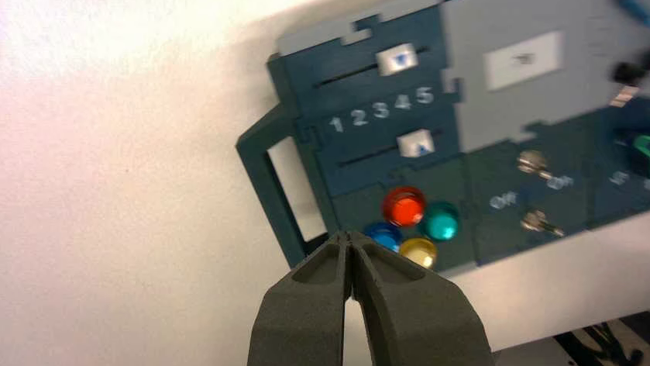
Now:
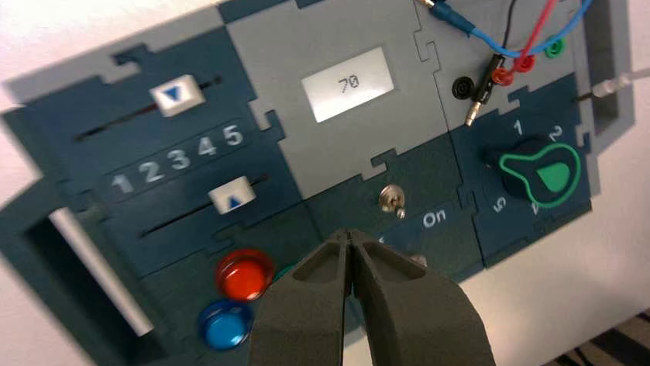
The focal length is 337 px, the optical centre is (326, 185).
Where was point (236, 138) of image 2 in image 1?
[425, 97]
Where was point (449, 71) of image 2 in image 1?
[613, 56]
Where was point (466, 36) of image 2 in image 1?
[641, 24]
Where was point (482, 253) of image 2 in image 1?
[592, 216]
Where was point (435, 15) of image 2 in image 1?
[619, 3]
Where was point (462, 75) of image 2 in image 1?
[624, 60]
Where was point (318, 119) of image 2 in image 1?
[490, 88]
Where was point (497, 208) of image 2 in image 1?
[615, 180]
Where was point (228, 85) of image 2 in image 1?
[430, 54]
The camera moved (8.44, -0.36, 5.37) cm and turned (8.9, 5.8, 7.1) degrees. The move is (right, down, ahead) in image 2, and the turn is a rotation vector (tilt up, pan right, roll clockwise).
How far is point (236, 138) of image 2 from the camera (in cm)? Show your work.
Same point in image 1: (425, 97)
Lens distortion: small
With the camera's turn undone = (425, 97) rotated by (-8.9, -5.8, -7.1) degrees = (379, 144)
Shift in x = 379 - 236 = 143 px
Pixels from centre = 379 - 326 = 53 px
Depth = (focal length * move right - pixels from centre * move ahead) / shift = (337 * 8.44 - 53 * 5.37) / 143 = (2844.28 - 284.61) / 143 = 2559.67 / 143 = 17.9 cm
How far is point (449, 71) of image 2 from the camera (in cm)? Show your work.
Same point in image 1: (613, 56)
Lens distortion: small
With the camera's turn undone = (613, 56) rotated by (-8.9, -5.8, -7.1) degrees = (534, 92)
Shift in x = 534 - 449 = 85 px
Pixels from centre = 534 - 326 = 208 px
Depth = (focal length * move right - pixels from centre * move ahead) / shift = (337 * 8.44 - 208 * 5.37) / 85 = (2844.28 - 1116.96) / 85 = 1727.32 / 85 = 20.3 cm
